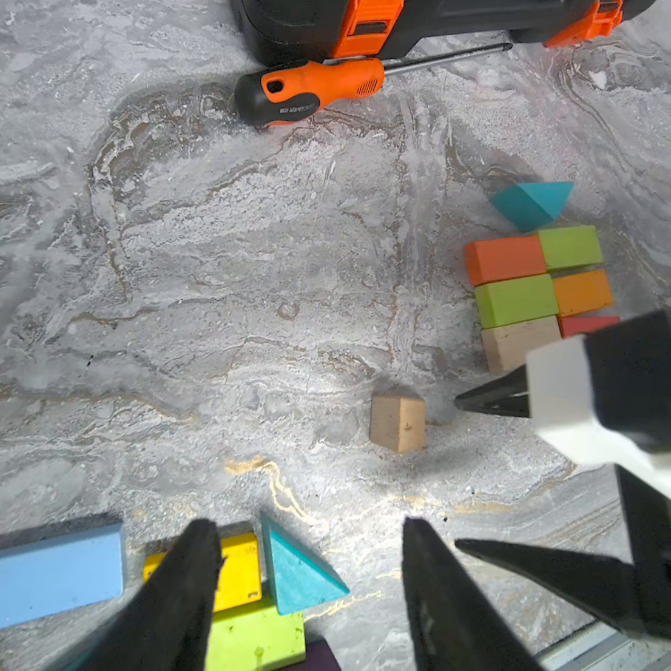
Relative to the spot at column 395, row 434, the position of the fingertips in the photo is lower.
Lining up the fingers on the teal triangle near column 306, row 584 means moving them 3 millimeters left and 128 millimeters down.
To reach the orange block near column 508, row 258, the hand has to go right.
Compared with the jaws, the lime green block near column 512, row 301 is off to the right.
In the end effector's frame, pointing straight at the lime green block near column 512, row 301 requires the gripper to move down.
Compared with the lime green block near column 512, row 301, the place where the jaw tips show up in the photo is lower.
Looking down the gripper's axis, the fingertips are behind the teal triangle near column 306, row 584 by 69 millimeters.
